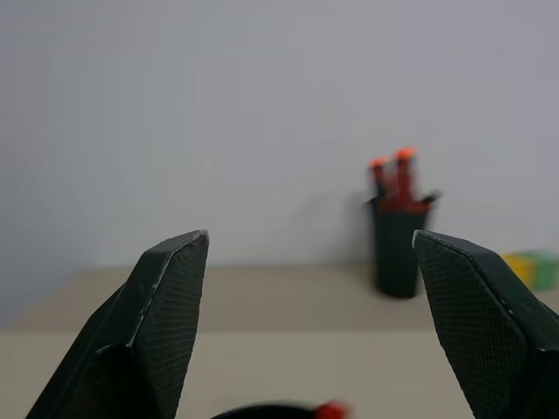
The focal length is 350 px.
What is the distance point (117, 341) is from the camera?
0.188ft

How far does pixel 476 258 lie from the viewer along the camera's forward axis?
73 millimetres

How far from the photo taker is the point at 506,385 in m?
0.06

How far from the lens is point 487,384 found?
67mm

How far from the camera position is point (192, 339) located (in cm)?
8.7

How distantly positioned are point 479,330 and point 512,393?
0.040 feet

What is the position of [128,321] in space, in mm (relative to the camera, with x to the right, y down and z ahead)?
(-26, 20, 60)

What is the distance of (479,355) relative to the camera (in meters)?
0.07

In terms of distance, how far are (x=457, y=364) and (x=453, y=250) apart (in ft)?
0.09

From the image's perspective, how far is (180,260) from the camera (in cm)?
7.9

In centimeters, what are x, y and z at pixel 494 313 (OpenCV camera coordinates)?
(4.0, 2.0, 6.4)

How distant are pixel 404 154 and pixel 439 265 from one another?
408 millimetres

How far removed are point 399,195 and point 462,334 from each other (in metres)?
0.41

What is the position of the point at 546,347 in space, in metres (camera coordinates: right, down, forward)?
(0.043, 0.022, 0.055)

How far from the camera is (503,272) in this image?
6.9 cm

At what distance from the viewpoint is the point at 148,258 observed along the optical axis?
0.07 meters
